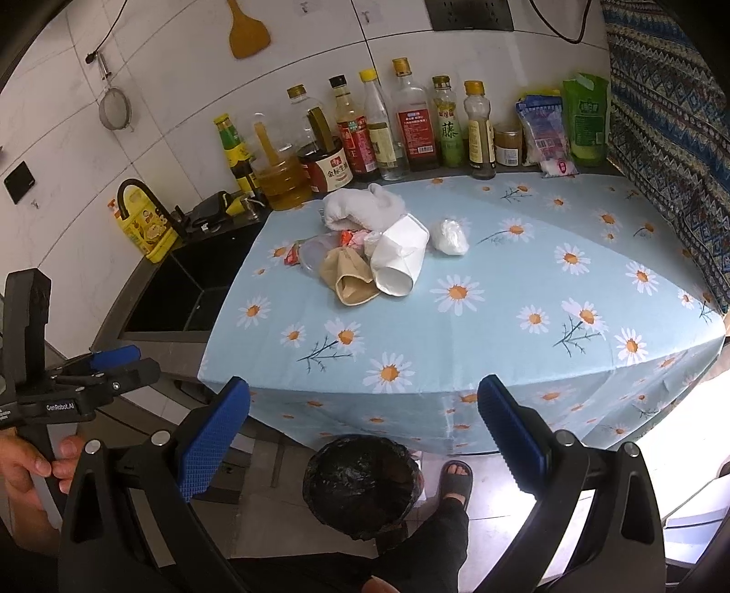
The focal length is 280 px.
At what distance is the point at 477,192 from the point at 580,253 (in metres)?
0.22

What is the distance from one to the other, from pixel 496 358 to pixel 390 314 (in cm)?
13.9

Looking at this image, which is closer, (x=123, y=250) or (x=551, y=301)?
(x=551, y=301)

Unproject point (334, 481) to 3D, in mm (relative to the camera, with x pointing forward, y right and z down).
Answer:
(586, -67, 439)

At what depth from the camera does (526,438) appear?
0.07 meters

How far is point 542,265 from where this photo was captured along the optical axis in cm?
32.2

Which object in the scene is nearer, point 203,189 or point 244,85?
point 244,85

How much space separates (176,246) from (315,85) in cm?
61.3

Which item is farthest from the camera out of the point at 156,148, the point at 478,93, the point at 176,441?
the point at 156,148

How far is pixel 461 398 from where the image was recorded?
11.19 inches

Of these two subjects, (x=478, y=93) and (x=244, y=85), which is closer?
(x=478, y=93)

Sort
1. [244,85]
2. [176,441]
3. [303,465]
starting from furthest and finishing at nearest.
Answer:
[303,465]
[244,85]
[176,441]

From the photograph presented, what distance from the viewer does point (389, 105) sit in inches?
18.08

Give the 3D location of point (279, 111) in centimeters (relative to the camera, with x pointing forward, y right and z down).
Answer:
(51.0, -18.7, -43.7)

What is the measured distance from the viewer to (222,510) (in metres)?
0.86

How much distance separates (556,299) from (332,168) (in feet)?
1.55

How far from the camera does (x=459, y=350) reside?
0.29 metres

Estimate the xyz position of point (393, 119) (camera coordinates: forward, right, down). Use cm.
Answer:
(48.6, 6.7, -37.7)

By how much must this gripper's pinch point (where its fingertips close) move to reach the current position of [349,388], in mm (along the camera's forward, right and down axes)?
(172, -14, 58)

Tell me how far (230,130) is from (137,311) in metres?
0.54

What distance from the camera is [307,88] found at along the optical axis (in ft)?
1.53

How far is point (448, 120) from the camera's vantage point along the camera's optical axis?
451 mm

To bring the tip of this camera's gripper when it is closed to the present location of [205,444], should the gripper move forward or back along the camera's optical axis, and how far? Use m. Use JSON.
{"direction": "back", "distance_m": 0.056}

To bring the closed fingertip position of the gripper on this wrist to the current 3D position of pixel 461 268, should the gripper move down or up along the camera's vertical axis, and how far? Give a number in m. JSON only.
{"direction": "up", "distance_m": 0.082}

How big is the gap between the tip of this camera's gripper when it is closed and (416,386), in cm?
17.0

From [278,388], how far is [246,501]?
112.1 cm

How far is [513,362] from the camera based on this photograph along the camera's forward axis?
262mm
